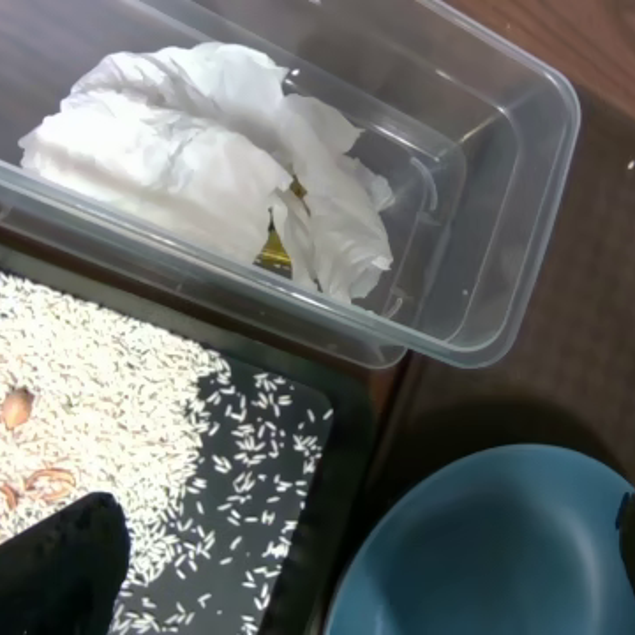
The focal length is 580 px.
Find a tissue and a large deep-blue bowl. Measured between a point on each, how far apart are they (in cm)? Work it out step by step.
Tissue: pixel (179, 138), depth ≈ 22.1 cm
Large deep-blue bowl: pixel (489, 558), depth ≈ 31.8 cm
Offset in the image plane ≈ 24.7 cm
Depth offset = 31.8 - 22.1 = 9.7 cm
Straight-line distance = √(offset in the image plane² + depth offset²) = √(24.7² + 9.7²) = 26.5 cm
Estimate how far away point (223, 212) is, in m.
0.23
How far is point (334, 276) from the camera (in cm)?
26.2
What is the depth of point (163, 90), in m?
0.24
